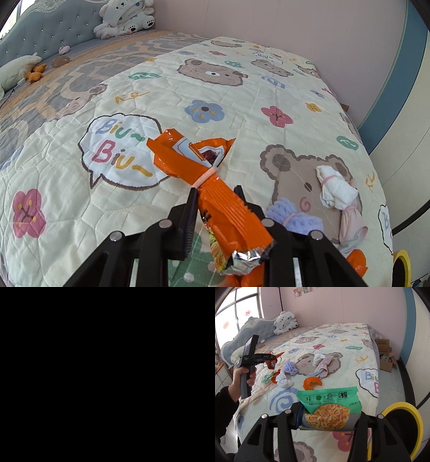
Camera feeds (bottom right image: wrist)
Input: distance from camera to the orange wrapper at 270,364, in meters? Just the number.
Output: 0.302
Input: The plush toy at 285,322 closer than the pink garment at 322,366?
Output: No
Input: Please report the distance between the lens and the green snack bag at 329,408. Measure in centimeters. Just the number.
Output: 8.0
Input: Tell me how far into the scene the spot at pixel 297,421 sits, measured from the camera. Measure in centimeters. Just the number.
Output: 6.6
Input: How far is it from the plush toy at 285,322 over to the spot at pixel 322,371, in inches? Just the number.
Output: 81.1
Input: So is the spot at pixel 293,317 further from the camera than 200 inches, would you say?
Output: No
